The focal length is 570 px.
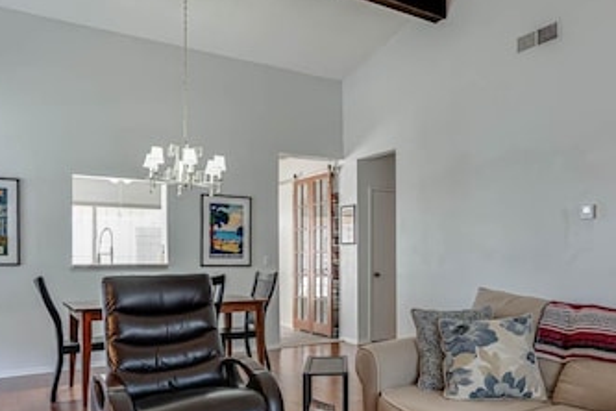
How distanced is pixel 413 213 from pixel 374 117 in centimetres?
139

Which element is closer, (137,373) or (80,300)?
(137,373)

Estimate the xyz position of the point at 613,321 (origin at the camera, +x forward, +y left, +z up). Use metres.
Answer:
(2.40, -1.42, -0.53)

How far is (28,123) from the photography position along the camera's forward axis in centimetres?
581

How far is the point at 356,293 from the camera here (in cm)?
689

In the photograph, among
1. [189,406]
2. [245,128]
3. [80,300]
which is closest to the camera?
[189,406]

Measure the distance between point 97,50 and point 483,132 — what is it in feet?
12.5

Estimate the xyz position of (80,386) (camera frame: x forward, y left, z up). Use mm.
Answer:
(5130, 1884, -1553)

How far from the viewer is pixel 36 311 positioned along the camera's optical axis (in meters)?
5.74

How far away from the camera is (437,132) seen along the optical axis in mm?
5355

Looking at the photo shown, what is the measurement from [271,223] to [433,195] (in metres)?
2.14

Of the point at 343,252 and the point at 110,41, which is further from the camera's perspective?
the point at 343,252

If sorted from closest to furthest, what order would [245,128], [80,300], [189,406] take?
[189,406] < [80,300] < [245,128]

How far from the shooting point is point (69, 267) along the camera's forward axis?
5870 millimetres

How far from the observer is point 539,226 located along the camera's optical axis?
4102 mm

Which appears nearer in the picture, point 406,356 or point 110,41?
point 406,356

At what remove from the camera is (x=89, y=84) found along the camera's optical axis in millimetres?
6064

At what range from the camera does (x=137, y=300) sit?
330 cm

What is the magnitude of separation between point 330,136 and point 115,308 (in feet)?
14.3

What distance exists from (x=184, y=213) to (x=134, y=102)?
1.19 m

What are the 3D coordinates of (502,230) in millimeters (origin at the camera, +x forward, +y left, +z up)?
(4474, -1604, -201)

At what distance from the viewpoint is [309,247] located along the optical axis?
815 cm

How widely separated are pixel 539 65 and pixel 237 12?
295 centimetres
